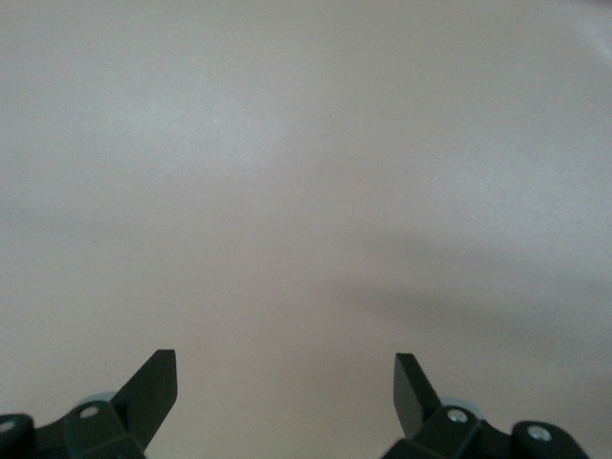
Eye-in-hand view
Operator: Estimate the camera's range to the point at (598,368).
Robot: 23.6 inches.
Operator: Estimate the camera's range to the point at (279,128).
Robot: 22.0 inches.
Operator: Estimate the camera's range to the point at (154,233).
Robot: 22.9 inches.
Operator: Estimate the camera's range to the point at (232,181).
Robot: 22.4 inches.
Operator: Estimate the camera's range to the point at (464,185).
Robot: 22.3 inches.
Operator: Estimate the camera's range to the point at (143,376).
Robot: 4.9 inches.
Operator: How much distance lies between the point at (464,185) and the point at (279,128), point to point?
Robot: 11.6 inches.
